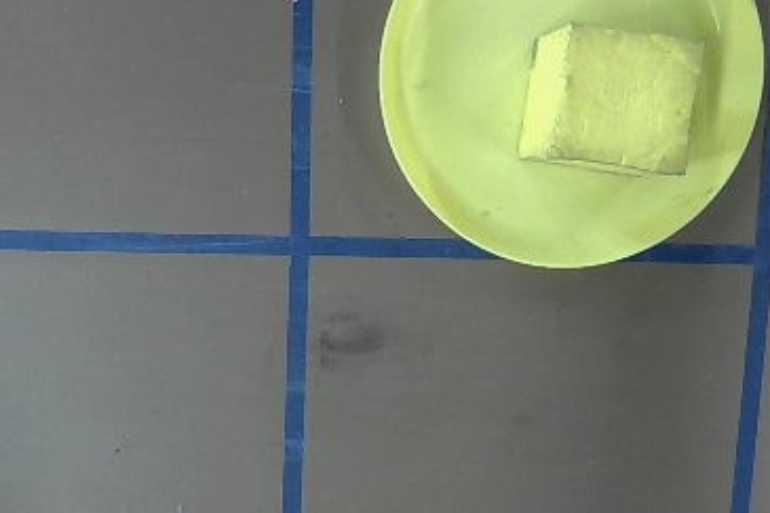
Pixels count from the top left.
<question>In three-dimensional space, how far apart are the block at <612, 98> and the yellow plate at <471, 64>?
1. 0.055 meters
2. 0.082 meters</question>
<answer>2.</answer>
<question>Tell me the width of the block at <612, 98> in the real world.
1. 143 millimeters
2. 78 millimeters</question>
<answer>2.</answer>
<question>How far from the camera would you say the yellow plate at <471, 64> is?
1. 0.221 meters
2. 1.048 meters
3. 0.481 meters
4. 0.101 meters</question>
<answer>3.</answer>
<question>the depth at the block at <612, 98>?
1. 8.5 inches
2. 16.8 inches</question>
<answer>2.</answer>
